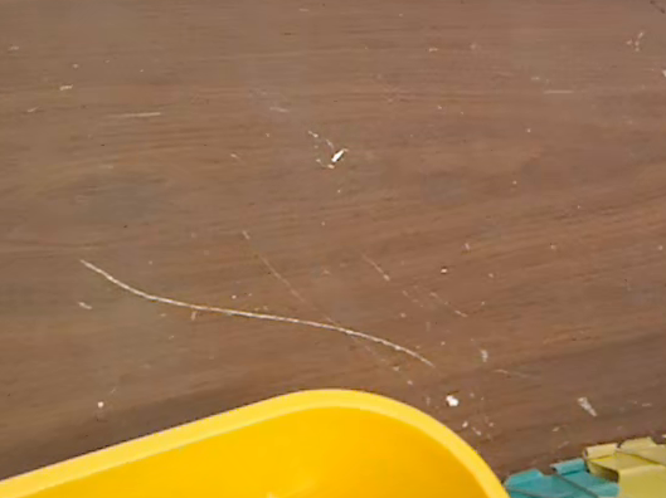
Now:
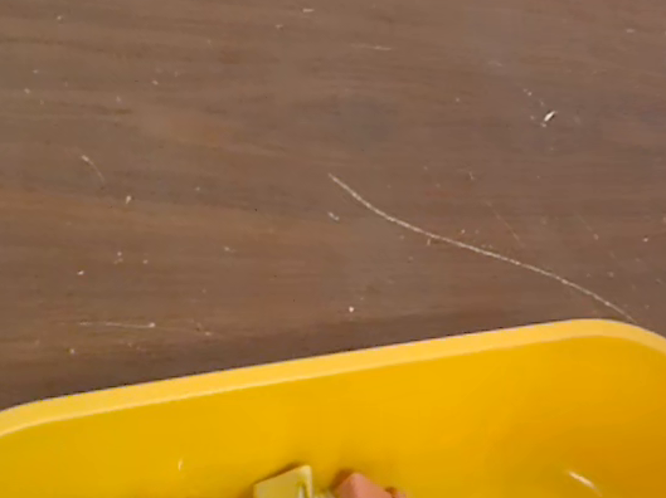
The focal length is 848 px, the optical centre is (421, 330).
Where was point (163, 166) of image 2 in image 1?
out of view
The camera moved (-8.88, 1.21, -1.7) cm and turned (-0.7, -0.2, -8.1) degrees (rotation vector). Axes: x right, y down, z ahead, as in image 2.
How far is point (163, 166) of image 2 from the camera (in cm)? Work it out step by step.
In image 1: out of view, so can't triangulate
Depth ≈ 32.5 cm
